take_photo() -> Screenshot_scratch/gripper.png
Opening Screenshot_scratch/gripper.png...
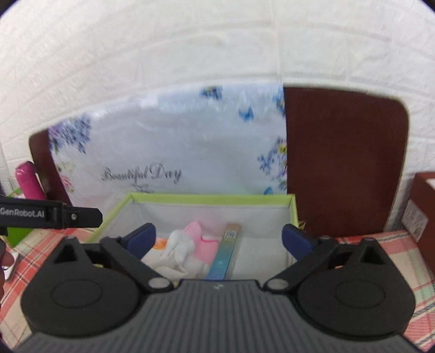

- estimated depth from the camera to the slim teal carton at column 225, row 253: 26 cm
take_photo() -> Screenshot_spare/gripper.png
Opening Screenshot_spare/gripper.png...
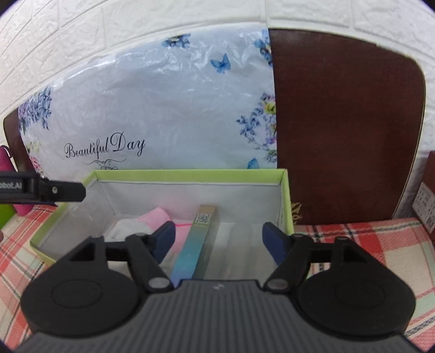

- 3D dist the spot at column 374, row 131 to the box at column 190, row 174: 22 cm
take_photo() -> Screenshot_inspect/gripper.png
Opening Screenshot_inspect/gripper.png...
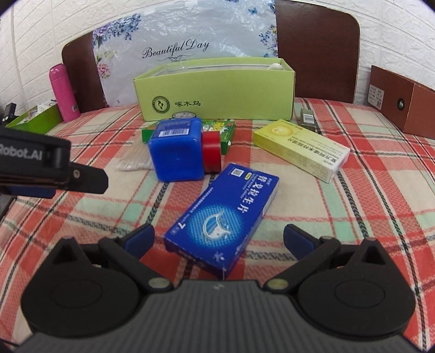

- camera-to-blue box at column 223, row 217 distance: 16 cm
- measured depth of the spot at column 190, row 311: 4 cm
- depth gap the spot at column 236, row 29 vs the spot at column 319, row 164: 16 cm
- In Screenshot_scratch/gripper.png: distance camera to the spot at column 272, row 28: 21 cm
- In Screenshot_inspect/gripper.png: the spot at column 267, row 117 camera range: 32 cm
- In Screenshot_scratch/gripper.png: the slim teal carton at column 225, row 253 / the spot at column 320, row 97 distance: 24 cm
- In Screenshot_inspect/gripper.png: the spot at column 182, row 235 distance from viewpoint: 15 cm
